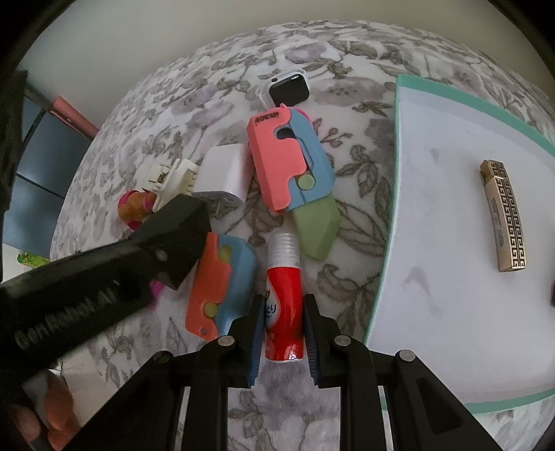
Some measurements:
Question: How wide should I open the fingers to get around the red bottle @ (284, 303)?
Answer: 18 millimetres

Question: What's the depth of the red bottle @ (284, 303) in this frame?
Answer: 105 millimetres

